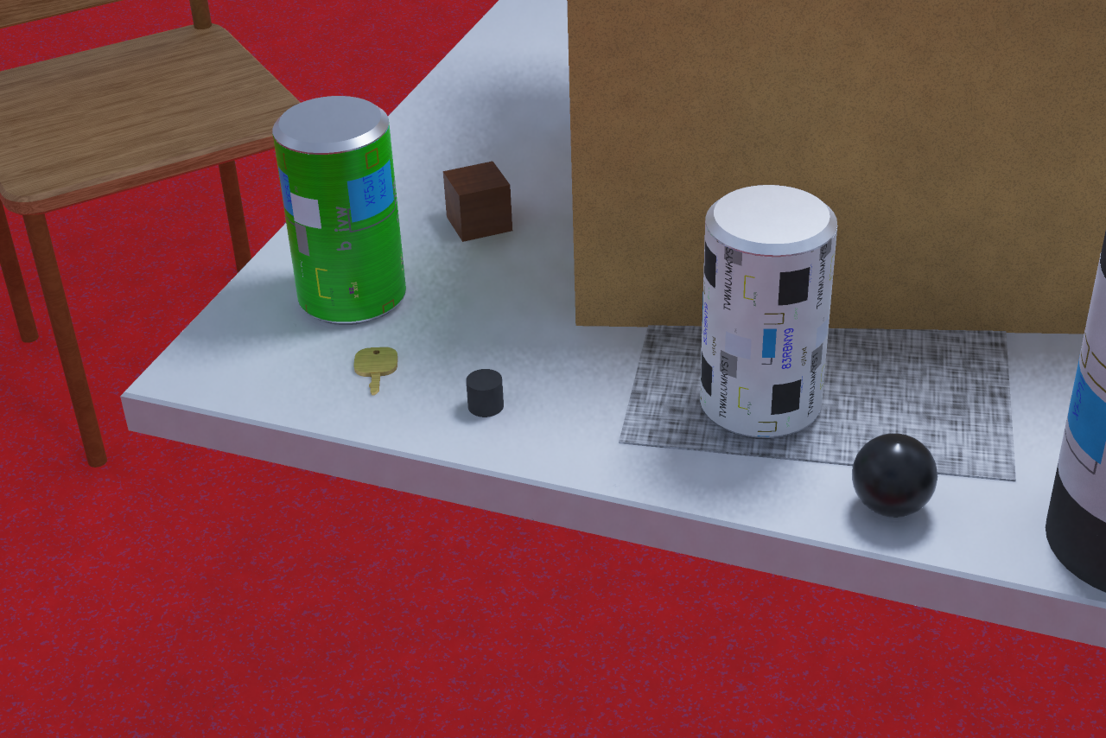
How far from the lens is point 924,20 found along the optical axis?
31.73 inches

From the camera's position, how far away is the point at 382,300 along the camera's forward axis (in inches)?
36.87

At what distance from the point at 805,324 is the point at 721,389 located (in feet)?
0.199

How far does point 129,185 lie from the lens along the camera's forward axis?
212.6 cm

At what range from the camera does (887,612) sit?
80.61 inches

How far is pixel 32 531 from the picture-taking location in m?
2.227

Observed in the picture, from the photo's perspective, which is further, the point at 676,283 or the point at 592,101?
the point at 676,283

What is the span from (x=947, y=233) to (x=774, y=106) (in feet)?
0.415

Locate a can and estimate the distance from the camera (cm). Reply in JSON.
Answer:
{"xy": [340, 208], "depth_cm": 89.1}

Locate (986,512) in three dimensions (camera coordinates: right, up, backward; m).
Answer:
(0.217, -0.072, -0.790)

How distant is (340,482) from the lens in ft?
7.521

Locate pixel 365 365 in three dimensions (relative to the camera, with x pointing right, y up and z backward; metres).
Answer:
(-0.108, 0.002, -0.904)

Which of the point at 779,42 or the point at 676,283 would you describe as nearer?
the point at 779,42

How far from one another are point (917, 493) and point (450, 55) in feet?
2.043

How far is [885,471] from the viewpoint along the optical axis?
0.765 metres

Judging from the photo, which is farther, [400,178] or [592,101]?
[400,178]

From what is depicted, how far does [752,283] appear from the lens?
2.559 feet

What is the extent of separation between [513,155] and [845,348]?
31.3 cm
